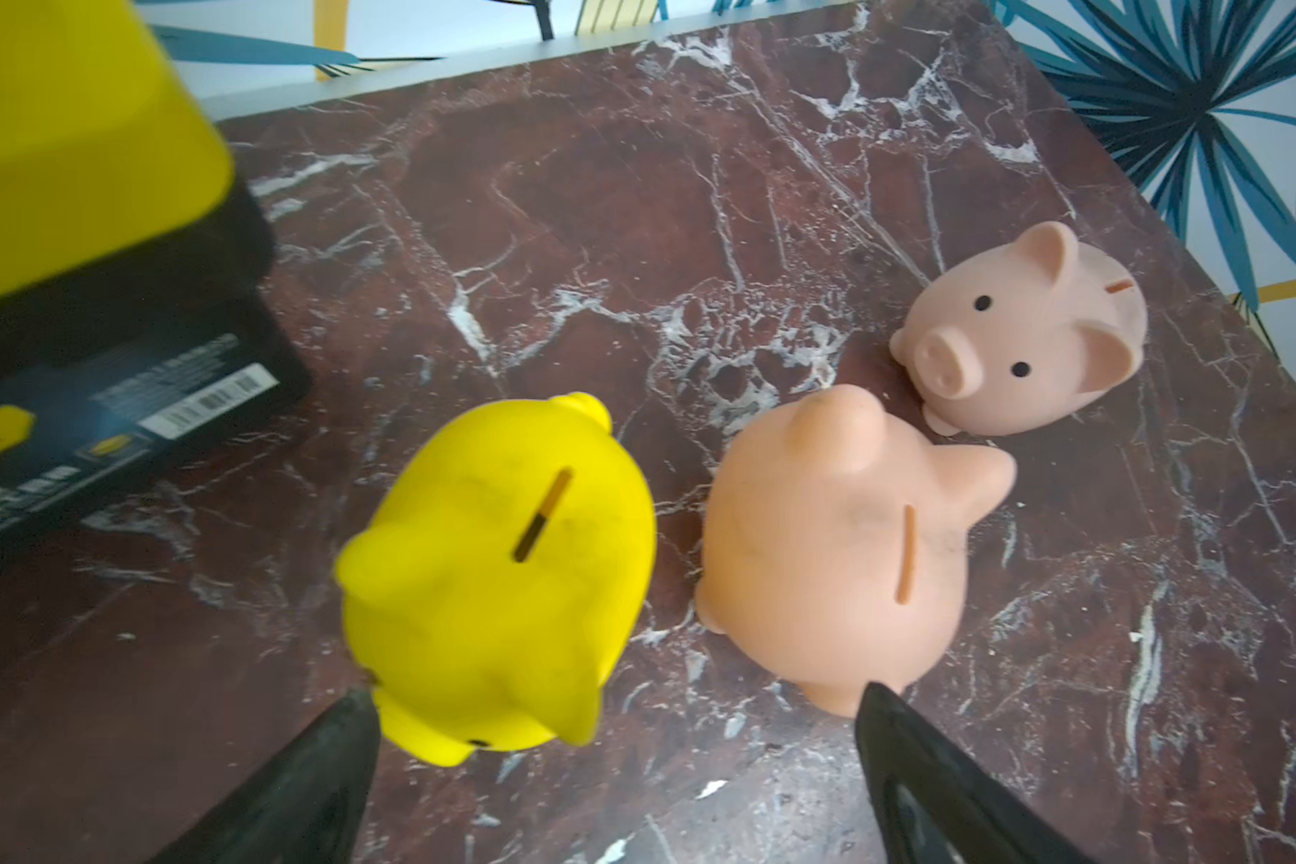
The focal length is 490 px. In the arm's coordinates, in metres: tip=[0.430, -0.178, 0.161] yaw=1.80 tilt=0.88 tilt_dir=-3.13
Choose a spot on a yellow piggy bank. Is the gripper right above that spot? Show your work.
Yellow piggy bank: pixel (494, 578)
Going straight down, the gripper lands at: (577, 685)
Offset right in the picture ≈ -0.025 m
Offset up in the picture ≈ 0.026 m
Picture right, in the arm's axes = (cos(yaw), sin(yaw)) = (cos(1.80), sin(1.80)) = (-0.227, 0.974)
Picture up, in the arm's axes = (-sin(yaw), cos(yaw)) = (-0.974, -0.227)
Move = offset right × picture right + offset up × picture up = -0.025 × (-0.227, 0.974) + 0.026 × (-0.974, -0.227) = (-0.020, -0.030) m
Goal = tip + move = (0.430, -0.178) + (-0.020, -0.030) = (0.410, -0.208) m
Length of the move = √((-0.020)² + (-0.030)²) = 0.036 m
Lined up (within 0.02 m)? 0.036 ≥ 0.02, so no
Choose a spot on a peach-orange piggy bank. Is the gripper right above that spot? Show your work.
Peach-orange piggy bank: pixel (844, 508)
Going straight down, the gripper lands at: (577, 685)
Offset right in the picture ≈ 0.097 m
Offset up in the picture ≈ 0.051 m
Picture right, in the arm's axes = (cos(yaw), sin(yaw)) = (cos(1.80), sin(1.80)) = (-0.227, 0.974)
Picture up, in the arm's axes = (-sin(yaw), cos(yaw)) = (-0.974, -0.227)
Move = offset right × picture right + offset up × picture up = 0.097 × (-0.227, 0.974) + 0.051 × (-0.974, -0.227) = (-0.072, 0.083) m
Goal = tip + move = (0.430, -0.178) + (-0.072, 0.083) = (0.358, -0.095) m
Length of the move = √((-0.072)² + 0.083²) = 0.110 m
Lined up (within 0.02 m)? 0.110 ≥ 0.02, so no
